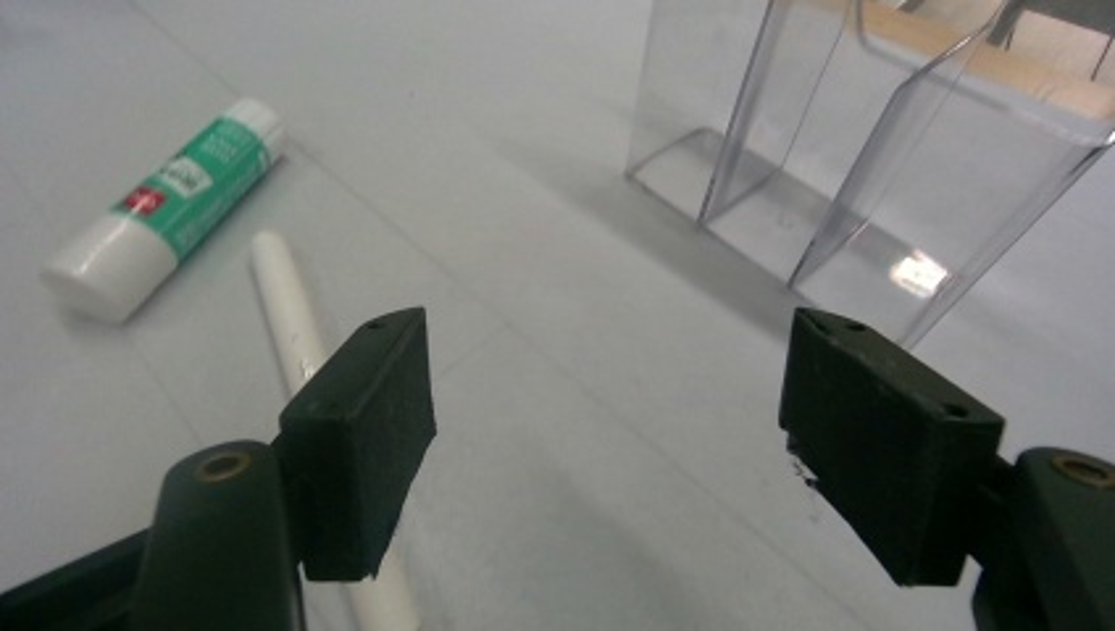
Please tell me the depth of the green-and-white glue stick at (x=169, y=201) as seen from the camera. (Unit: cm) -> Looks like 18.8 cm.
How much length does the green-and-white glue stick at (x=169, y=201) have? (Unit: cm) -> Around 9.9 cm, longest side.
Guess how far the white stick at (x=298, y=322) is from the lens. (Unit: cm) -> That's 17.4 cm.
